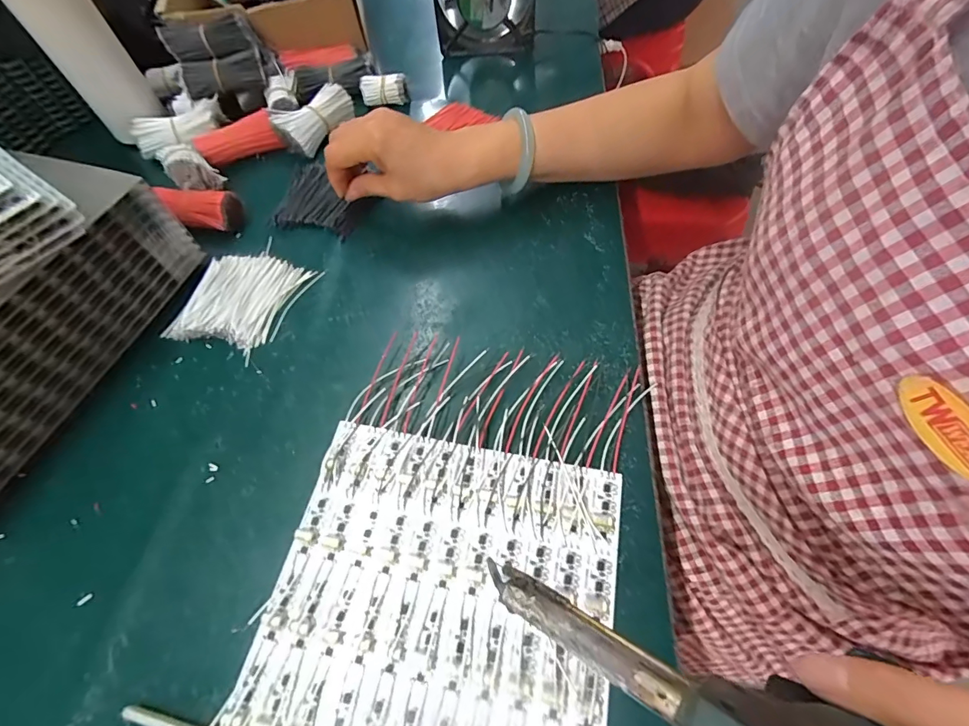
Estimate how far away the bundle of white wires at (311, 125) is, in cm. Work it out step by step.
Edges: (281, 138), (353, 102)
True size ≈ 8.9 cm
Size in the image = √((353 - 281)² + (138 - 102)²) = 80 px
Focal length ≈ 440 px
Distance from the camera = focal length · true size / size in the image = 440 · 8.9 / 80 = 49.0 cm
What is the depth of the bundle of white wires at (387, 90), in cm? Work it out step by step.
Edges: (359, 90), (406, 90)
True size ≈ 5.4 cm
Size in the image = 406 - 359 = 47 px
Distance from the camera = focal length · true size / size in the image = 440 · 5.4 / 47 = 50.6 cm
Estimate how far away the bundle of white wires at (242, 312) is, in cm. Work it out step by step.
Edges: (162, 336), (323, 273)
True size ≈ 14.9 cm
Size in the image = √((323 - 162)² + (336 - 273)²) = 173 px
Distance from the camera = focal length · true size / size in the image = 440 · 14.9 / 173 = 37.9 cm
